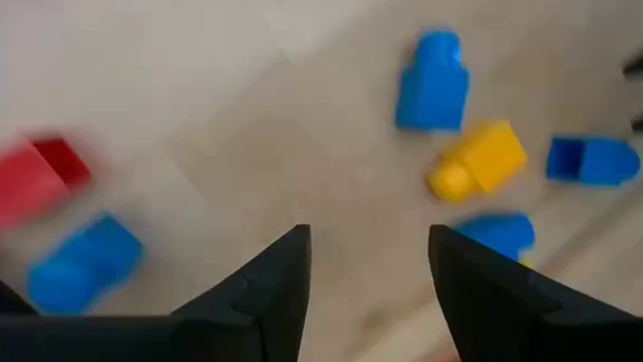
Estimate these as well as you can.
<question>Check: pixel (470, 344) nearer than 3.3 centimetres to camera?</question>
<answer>no</answer>
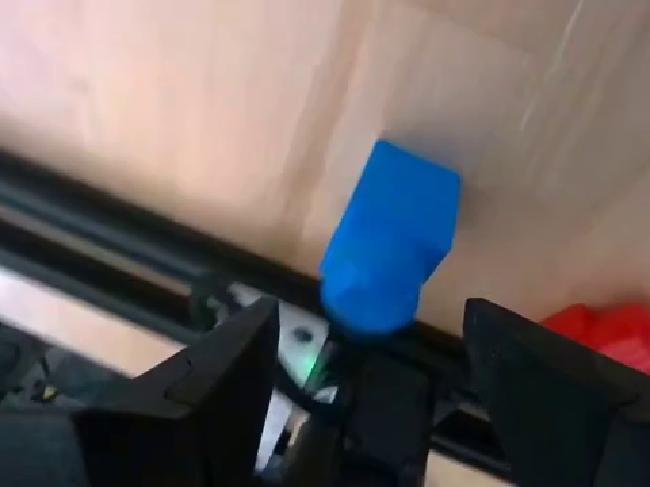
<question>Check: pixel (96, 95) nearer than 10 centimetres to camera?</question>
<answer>no</answer>
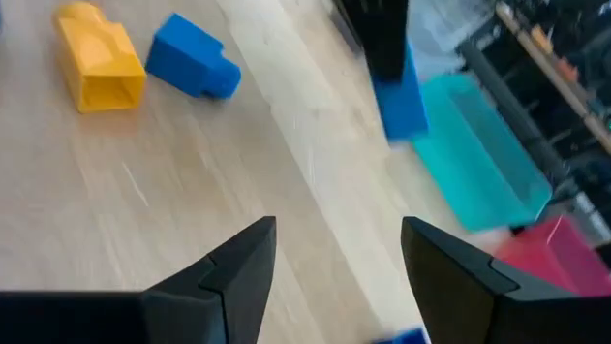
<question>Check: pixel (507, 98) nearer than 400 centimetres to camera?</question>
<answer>yes</answer>
